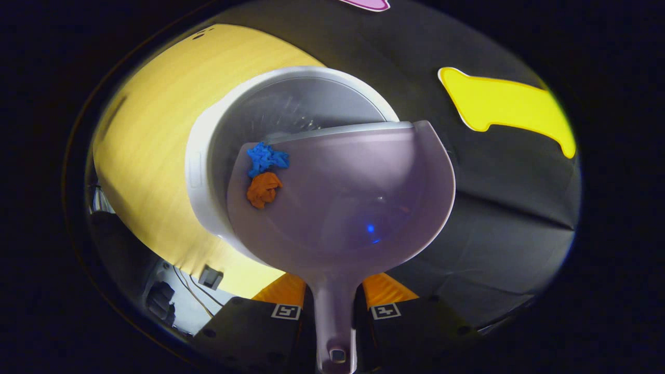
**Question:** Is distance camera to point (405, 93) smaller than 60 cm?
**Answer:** Yes.

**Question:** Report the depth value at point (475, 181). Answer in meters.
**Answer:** 0.326 m.

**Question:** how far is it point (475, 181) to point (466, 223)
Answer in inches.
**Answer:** 6.5 in.

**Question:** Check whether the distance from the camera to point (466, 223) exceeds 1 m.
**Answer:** No.

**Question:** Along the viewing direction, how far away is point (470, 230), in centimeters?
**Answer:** 38.7 cm.

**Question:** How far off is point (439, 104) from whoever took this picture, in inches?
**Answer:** 9.1 in.

